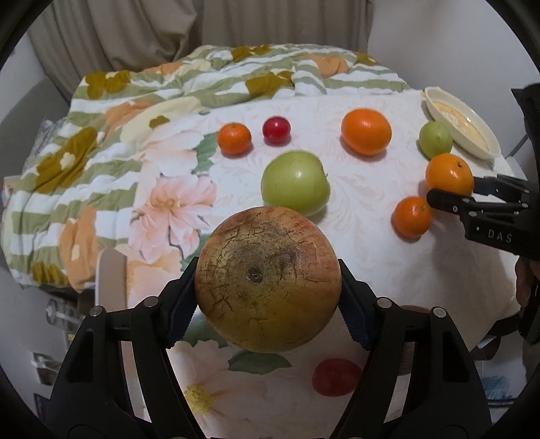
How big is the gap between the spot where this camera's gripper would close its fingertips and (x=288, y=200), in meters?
0.044

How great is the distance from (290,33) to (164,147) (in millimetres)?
1326

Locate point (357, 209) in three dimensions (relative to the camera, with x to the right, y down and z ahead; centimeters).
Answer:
(8.1, 0.3, 17.8)

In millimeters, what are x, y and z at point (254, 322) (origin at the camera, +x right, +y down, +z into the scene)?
(-6, 47, 75)

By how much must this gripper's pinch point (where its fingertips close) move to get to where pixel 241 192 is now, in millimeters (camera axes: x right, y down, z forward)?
(-25, -48, 63)

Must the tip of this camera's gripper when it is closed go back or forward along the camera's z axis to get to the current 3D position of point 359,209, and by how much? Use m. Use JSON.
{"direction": "forward", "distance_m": 0.048}

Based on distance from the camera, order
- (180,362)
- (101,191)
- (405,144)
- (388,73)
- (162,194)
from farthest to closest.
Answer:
1. (388,73)
2. (101,191)
3. (405,144)
4. (162,194)
5. (180,362)

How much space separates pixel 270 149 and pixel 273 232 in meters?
0.152

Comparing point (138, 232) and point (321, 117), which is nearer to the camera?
point (138, 232)

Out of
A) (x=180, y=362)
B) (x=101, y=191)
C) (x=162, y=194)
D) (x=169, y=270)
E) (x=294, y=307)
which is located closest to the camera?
(x=294, y=307)

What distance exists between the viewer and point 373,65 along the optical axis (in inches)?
31.32

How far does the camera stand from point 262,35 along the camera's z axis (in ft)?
3.268

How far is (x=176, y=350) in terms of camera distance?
0.120 m

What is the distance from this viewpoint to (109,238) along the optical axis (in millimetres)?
381

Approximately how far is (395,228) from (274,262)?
14.3 centimetres

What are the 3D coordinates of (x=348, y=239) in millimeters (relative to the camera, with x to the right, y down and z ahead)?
(67, 28, 164)

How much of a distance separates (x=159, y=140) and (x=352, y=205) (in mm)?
247

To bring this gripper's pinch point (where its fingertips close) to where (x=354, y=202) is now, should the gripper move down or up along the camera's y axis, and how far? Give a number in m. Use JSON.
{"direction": "up", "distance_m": 0.038}

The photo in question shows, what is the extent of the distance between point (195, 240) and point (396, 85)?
0.975 metres

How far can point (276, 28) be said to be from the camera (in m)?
0.958

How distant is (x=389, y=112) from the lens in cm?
26.6

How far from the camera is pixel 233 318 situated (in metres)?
0.077

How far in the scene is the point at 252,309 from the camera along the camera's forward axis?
0.076 m

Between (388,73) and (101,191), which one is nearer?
(101,191)

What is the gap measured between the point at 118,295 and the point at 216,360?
95mm

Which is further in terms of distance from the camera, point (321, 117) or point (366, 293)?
point (321, 117)

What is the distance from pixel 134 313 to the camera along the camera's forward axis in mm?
62
